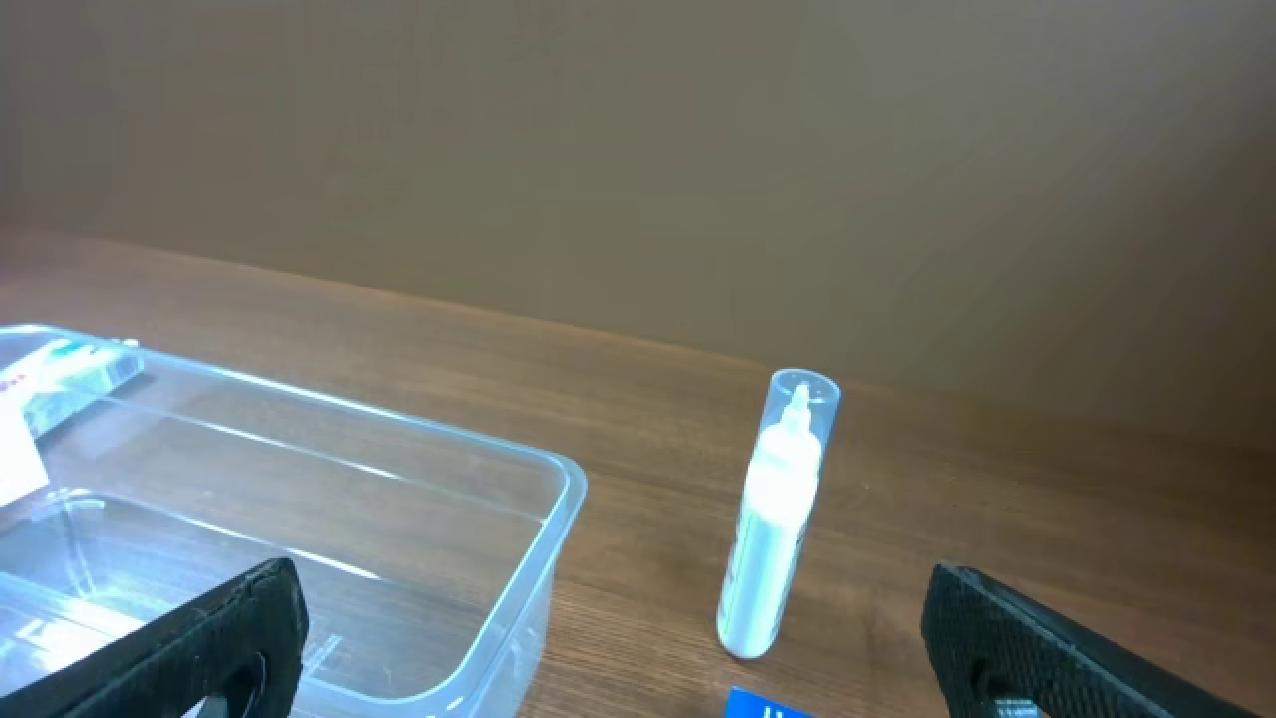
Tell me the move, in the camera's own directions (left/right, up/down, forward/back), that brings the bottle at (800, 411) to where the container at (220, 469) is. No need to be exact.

Left: 13 inches, then down: 2 inches, then forward: 5 inches

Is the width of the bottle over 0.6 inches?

Yes

